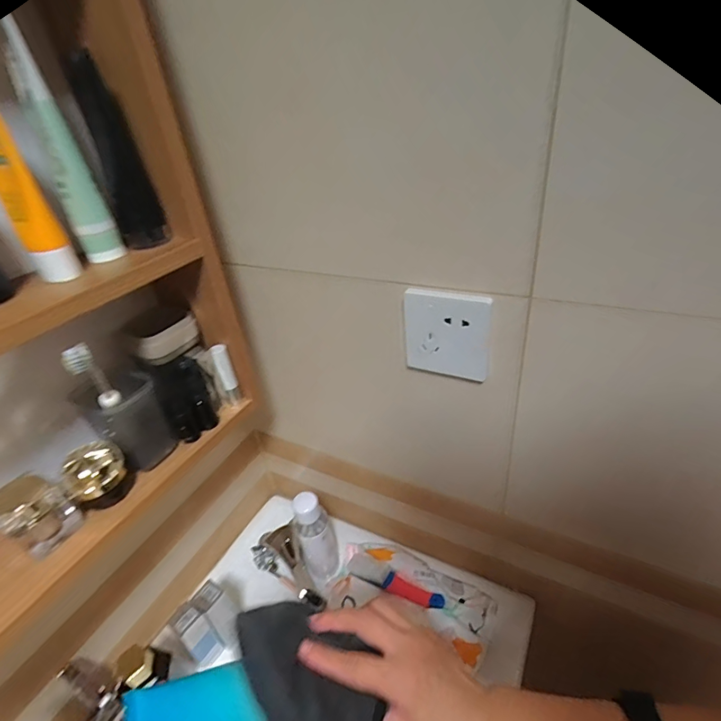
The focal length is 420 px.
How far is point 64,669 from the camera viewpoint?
1.618ft

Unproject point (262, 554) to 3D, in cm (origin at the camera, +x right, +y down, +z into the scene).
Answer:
(-16.0, 31.8, 69.1)

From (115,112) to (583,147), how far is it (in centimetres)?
36.0

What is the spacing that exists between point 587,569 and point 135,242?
62.5cm

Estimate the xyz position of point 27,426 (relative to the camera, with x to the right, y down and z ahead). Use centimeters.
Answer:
(-31.2, 6.2, 39.4)

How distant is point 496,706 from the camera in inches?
12.47

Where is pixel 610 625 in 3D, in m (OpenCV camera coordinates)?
(0.350, 0.371, 0.589)

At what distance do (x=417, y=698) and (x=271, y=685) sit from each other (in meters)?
0.11

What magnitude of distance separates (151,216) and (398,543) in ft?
1.91

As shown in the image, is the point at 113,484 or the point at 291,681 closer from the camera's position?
the point at 291,681

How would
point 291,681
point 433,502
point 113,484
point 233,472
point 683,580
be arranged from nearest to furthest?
point 291,681
point 113,484
point 683,580
point 433,502
point 233,472

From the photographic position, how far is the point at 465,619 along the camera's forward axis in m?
0.55

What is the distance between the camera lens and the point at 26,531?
1.155 feet

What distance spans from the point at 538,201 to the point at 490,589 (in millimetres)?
535

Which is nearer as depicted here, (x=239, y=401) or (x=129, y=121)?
(x=129, y=121)

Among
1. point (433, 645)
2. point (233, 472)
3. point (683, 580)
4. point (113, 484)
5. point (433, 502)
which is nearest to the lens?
point (433, 645)

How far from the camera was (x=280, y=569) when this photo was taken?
0.68m

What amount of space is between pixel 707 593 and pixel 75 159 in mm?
730

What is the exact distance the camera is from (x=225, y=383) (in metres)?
0.49

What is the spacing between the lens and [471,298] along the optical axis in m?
0.38

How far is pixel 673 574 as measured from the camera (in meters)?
0.46

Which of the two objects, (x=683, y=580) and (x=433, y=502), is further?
(x=433, y=502)

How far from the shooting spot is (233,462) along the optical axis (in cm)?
72.4
